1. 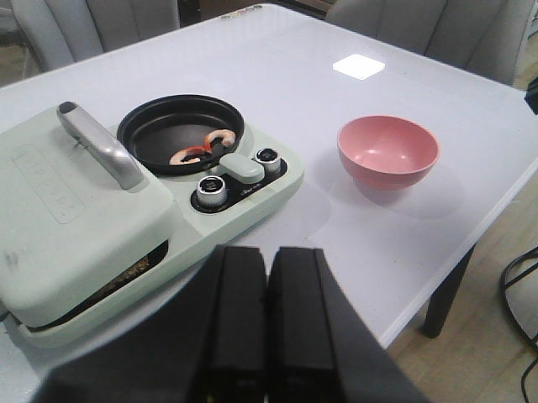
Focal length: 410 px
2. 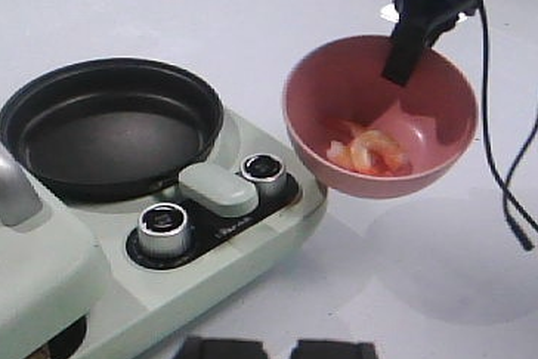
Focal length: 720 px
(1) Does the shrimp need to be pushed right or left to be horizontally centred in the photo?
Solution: left
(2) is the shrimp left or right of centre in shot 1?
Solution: left
